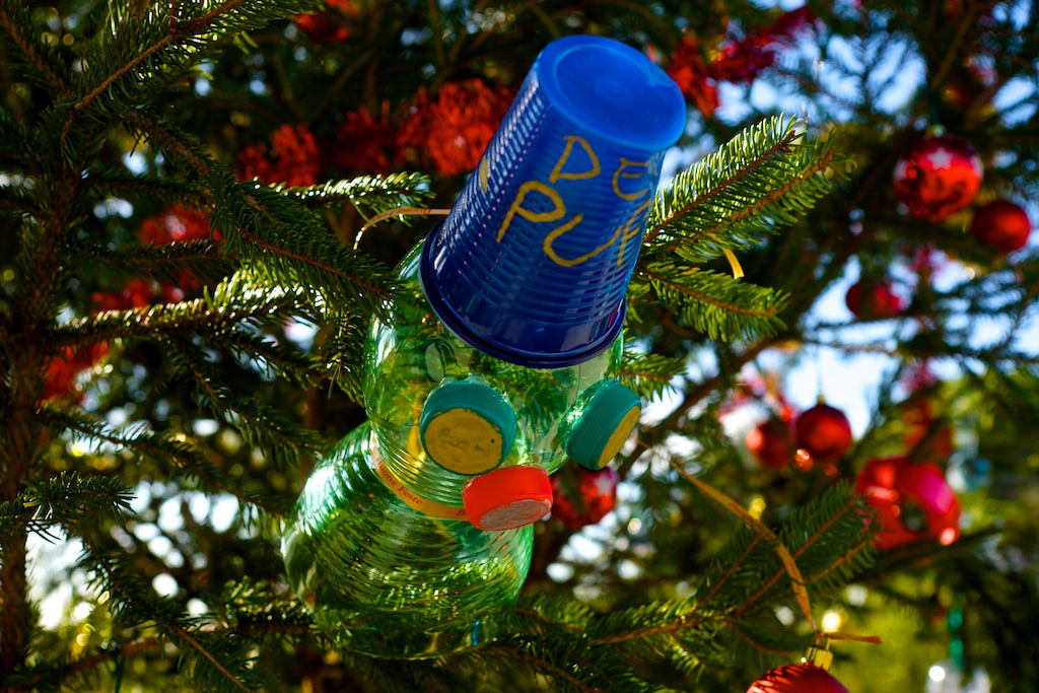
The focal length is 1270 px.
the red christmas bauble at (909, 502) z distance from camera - 86.8 cm
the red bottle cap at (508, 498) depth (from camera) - 39.5 cm
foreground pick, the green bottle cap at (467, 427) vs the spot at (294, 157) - the green bottle cap at (467, 427)
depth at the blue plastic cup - 37.0 cm
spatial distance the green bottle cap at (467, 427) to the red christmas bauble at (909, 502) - 56.9 cm
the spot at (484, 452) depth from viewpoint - 38.8 cm
